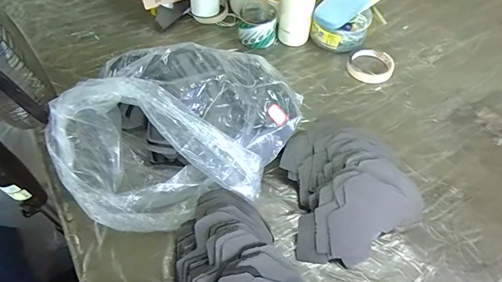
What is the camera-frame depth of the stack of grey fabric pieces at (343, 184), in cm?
51.9
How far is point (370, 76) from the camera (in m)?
0.697
